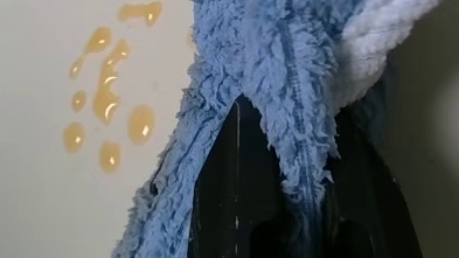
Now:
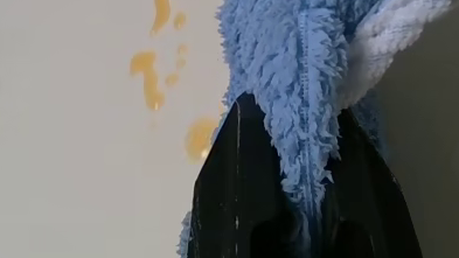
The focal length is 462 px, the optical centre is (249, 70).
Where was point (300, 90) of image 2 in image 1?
moved
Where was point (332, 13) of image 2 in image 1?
moved
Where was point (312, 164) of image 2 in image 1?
moved
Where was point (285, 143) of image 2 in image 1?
moved
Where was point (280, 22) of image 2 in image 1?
moved
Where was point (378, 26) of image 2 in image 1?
moved
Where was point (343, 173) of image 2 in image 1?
on the gripper
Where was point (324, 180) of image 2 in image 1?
on the gripper
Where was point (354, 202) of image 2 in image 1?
on the gripper
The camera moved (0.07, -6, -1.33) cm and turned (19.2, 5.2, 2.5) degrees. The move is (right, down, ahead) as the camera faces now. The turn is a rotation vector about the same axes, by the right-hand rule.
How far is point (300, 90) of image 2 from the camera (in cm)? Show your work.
Same point in image 1: it moved, so can't triangulate
Depth by eye ≈ 8.9 cm
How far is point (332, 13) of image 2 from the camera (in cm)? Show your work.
Same point in image 1: it moved, so can't triangulate
Depth by eye ≈ 9.3 cm
